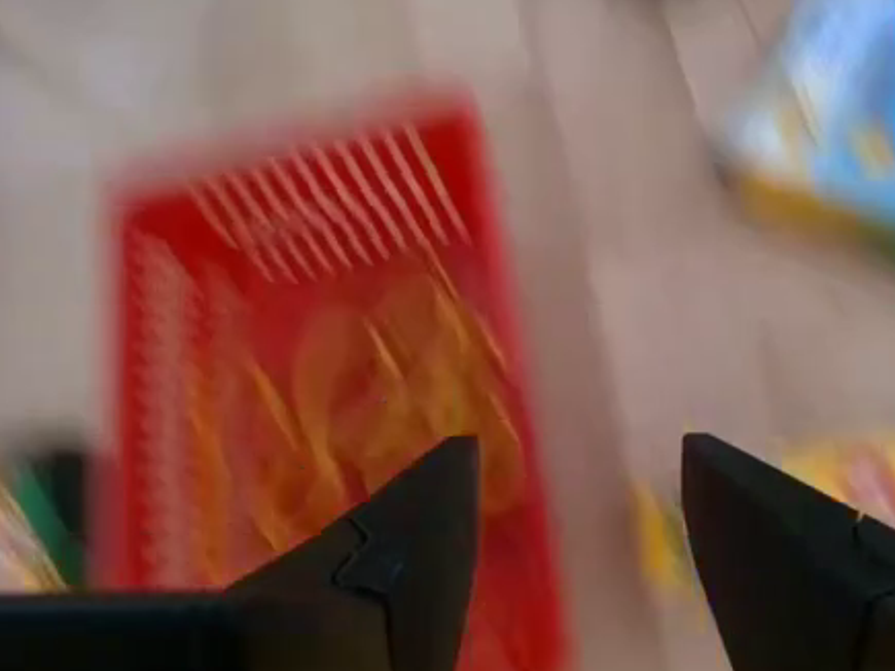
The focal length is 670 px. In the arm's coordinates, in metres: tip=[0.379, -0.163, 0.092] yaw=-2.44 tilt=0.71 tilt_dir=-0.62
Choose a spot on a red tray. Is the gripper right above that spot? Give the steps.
Red tray: pixel (319, 348)
Spot straight below the gripper: (627, 520)
Error right in the picture ≈ -0.101 m
Error up in the picture ≈ 0.058 m
Picture right, in the arm's axes = (cos(yaw), sin(yaw)) = (cos(-2.44), sin(-2.44)) = (-0.764, -0.645)
Picture up, in the arm's axes = (-sin(yaw), cos(yaw)) = (0.645, -0.764)
Move = error right · picture right + error up · picture up = -0.101 · (-0.764, -0.645) + 0.058 · (0.645, -0.764) = (0.115, 0.021) m
Target = tip + move = (0.379, -0.163) + (0.115, 0.021) = (0.494, -0.142) m
Distance to move = √(0.115² + 0.021²) = 0.117 m
Lined up (within 0.02 m)? 0.117 ≥ 0.02, so no
